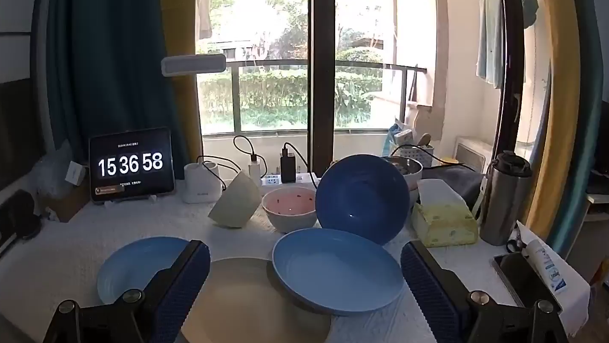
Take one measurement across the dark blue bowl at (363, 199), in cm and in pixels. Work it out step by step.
Physical size ≈ 16.9 cm
Opposite edges: (319, 182), (409, 210)
Size in the image = √((409 - 319)² + (210 - 182)²) = 94 px
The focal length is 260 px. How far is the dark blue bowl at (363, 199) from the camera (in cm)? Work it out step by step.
Depth = focal length · physical size / size in the image = 260 · 16.9 / 94 = 46.7 cm
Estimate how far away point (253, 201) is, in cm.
48.6
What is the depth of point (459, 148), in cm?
226.8
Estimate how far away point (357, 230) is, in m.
0.479
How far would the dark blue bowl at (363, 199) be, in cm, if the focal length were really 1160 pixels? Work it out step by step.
Depth = focal length · physical size / size in the image = 1160 · 16.9 / 94 = 208.6 cm
